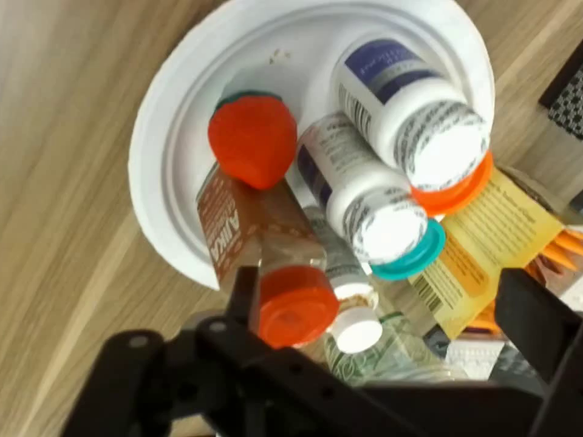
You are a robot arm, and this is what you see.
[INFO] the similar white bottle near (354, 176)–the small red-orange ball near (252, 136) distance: 5.2 centimeters
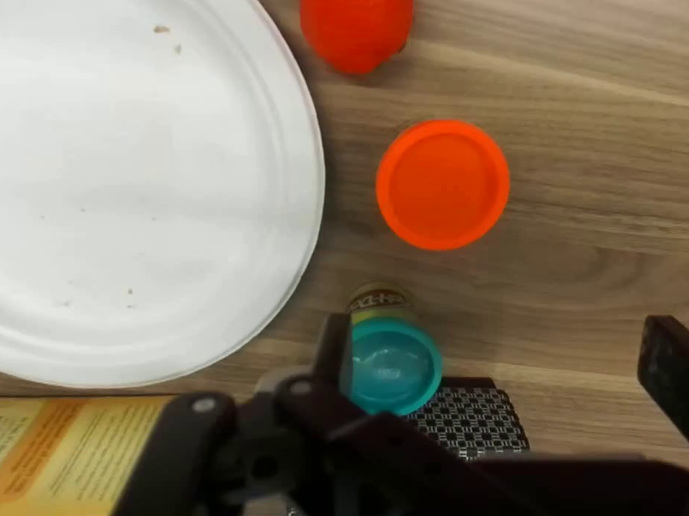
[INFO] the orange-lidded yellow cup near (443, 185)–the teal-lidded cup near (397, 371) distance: 8.4 centimeters
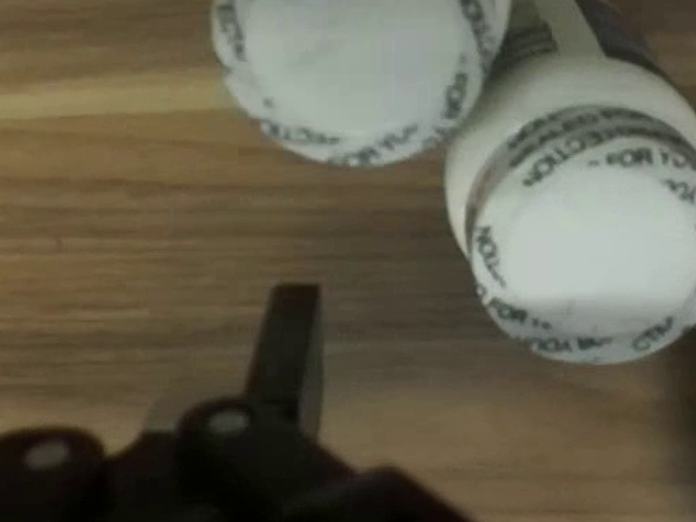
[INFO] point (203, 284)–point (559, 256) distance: 12.4 centimeters
